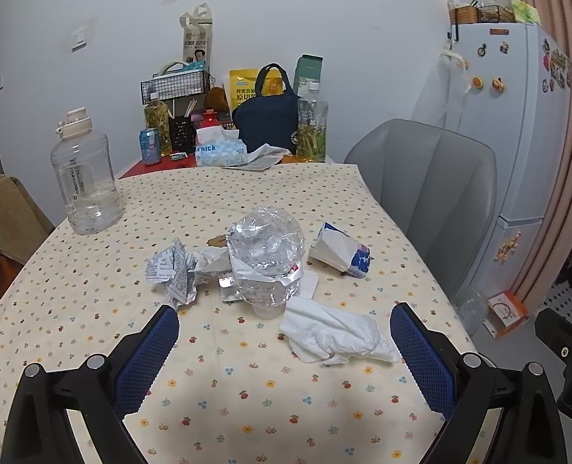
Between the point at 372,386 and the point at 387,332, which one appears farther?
the point at 387,332

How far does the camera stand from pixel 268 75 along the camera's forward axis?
79.5cm

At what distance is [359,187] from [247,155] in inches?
12.07

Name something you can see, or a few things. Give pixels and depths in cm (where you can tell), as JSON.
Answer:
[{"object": "white tissue", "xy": [335, 337], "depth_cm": 20.0}, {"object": "crumpled printed paper", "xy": [174, 269], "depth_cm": 26.4}, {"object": "navy bag", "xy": [268, 119], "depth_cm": 73.3}, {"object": "tissue box", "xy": [219, 150], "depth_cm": 65.6}, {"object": "large water jug", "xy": [83, 177]}, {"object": "torn blue tissue pack", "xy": [341, 252], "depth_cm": 29.5}]

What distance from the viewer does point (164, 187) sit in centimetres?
56.3

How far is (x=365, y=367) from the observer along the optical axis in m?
0.21

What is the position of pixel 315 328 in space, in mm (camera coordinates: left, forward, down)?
(-25, 210, 81)

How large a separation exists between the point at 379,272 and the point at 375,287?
31 millimetres

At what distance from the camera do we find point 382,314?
10.58 inches

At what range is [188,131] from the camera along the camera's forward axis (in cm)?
87.6

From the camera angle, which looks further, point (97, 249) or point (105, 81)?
point (105, 81)

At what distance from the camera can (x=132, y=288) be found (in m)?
0.29

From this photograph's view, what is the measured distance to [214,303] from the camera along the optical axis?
10.96 inches

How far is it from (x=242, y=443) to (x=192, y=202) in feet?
1.40

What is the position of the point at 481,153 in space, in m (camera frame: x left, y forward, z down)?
(-0.502, 0.515, -0.200)

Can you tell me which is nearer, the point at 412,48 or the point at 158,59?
the point at 158,59

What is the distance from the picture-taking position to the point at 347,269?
30.2cm

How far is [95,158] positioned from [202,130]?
337 mm
